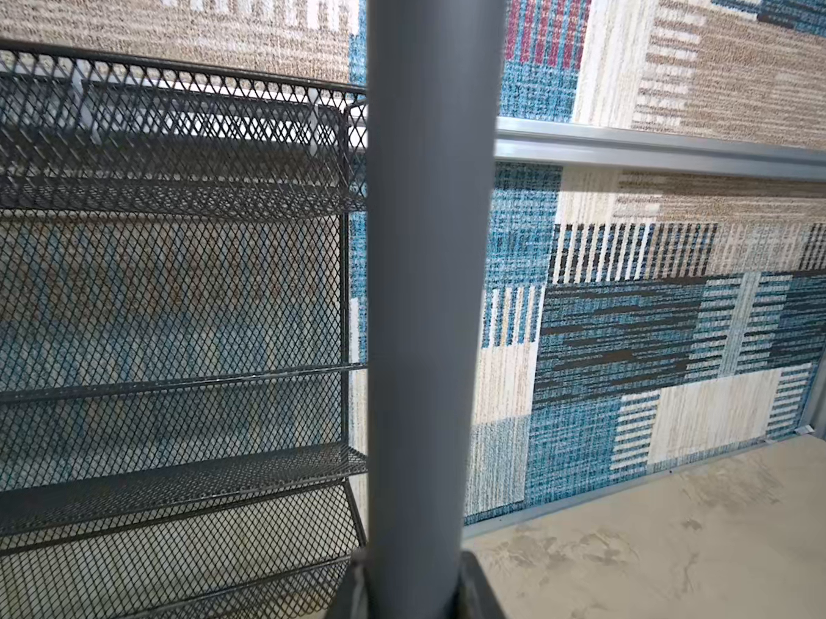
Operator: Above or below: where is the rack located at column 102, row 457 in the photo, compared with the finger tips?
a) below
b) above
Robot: b
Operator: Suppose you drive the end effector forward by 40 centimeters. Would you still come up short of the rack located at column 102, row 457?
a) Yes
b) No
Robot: b
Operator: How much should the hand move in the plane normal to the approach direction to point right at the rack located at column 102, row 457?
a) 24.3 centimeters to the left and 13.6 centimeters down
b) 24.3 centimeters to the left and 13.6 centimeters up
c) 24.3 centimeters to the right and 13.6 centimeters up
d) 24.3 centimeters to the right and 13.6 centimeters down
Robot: a
